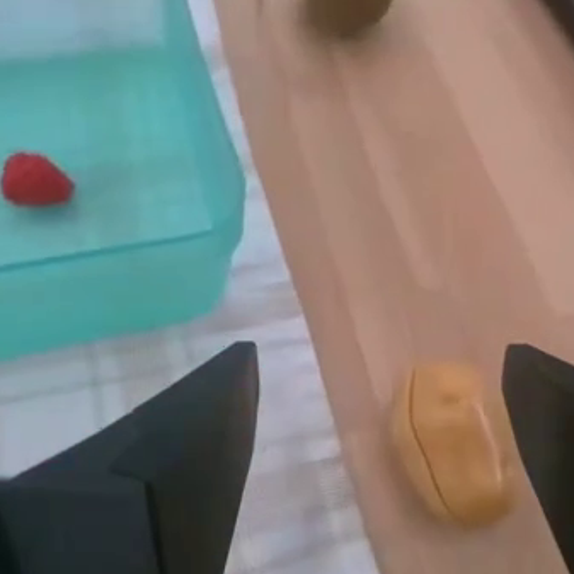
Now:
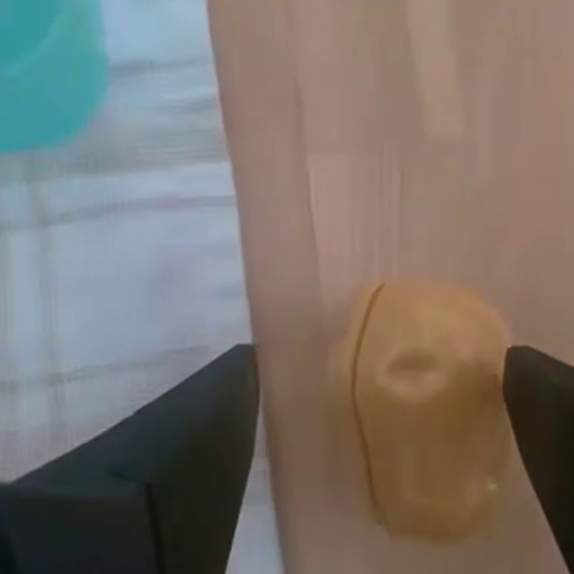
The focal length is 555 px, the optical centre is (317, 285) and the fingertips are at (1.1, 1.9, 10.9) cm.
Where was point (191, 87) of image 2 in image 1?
[274, 277]
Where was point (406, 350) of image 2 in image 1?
[443, 394]
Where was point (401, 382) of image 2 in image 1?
[446, 411]
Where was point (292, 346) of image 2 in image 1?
[360, 425]
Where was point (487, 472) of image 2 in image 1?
[504, 463]
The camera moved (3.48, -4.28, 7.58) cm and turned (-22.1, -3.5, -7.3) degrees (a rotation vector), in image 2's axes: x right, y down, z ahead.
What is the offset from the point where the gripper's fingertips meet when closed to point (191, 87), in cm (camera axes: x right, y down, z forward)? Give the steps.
Same point in image 1: (274, 277)
Lens distortion: small
With the camera's turn undone = (274, 277) rotated by (22.1, 3.5, 7.3) degrees = (322, 47)
Disparity in x = 322 - 191 = 131 px
Pixels from centre = 322 - 317 = 5 px
Depth = (focal length * move right - pixels from centre * move ahead) / disparity = (555 * 3.48 - 5 * 7.58) / 131 = (1931.4 - 37.9) / 131 = 1893.5 / 131 = 14.5 cm
Right of the camera = (x - centre x) * depth / focal length = (191 - 317) * 14.5 / 555 = -3.3 cm
Down from the camera = (y - centre y) * depth / focal length = (87 - 285) * 14.5 / 555 = -5.2 cm
Offset = (right, down, depth) - fingertips = (-3.3, -5.2, 14.5) - (1.1, 1.9, 10.9) = (-4.4, -7.1, 3.6) cm
Between the fingers? no
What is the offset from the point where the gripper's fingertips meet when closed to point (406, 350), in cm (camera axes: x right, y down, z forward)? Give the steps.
Same point in image 1: (443, 394)
Lens distortion: small
With the camera's turn undone = (443, 394) rotated by (22.1, 3.5, 7.3) degrees = (477, 195)
Disparity in y = 195 - 350 = -155 px
Pixels from centre = 195 - 285 = -90 px
Depth = (focal length * move down - pixels from centre * move ahead) / disparity = (555 * (-4.28) - (-90) * 7.58) / (-155) = (-2375.4 - (-682.2)) / (-155) = -1693.2 / (-155) = 10.9 cm
Right of the camera = (x - centre x) * depth / focal length = (406 - 317) * 10.9 / 555 = 1.7 cm
Down from the camera = (y - centre y) * depth / focal length = (350 - 285) * 10.9 / 555 = 1.3 cm
Offset = (right, down, depth) - fingertips = (1.7, 1.3, 10.9) - (1.1, 1.9, 10.9) = (0.6, -0.6, 0.0) cm
Between the fingers? yes
